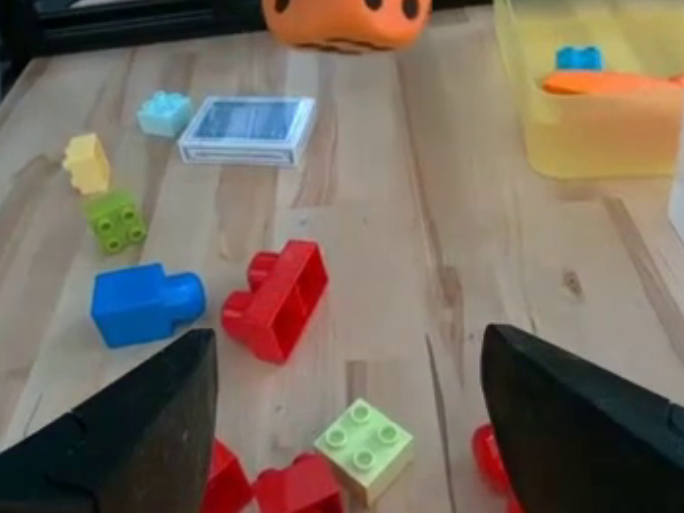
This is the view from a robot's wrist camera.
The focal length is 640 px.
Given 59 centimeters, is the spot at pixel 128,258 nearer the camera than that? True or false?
True.

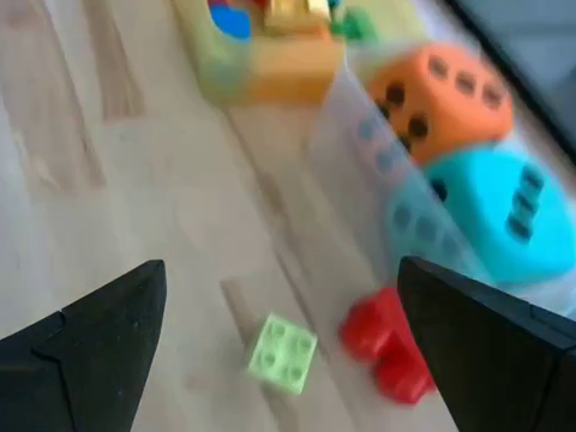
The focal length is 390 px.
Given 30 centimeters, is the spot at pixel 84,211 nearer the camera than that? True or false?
True.

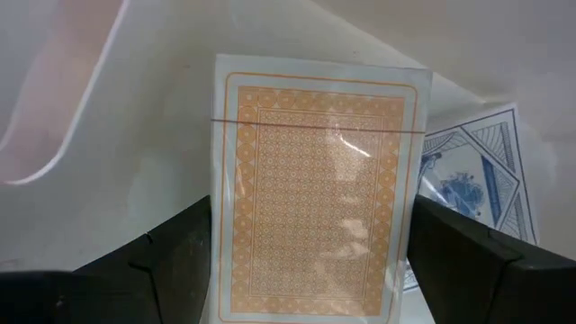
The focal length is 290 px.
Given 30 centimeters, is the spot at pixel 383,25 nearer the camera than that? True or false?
True.

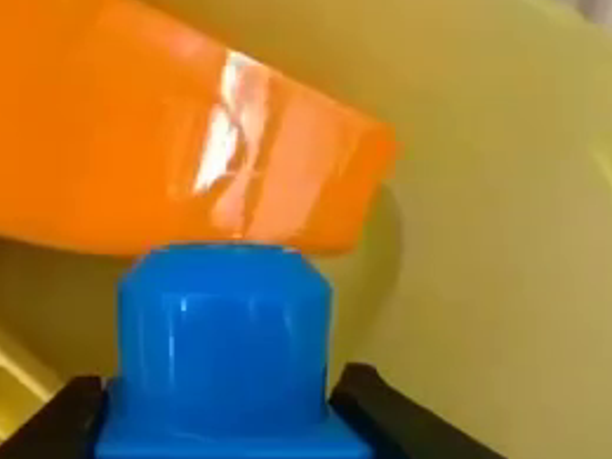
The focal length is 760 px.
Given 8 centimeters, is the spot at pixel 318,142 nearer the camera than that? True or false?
False.

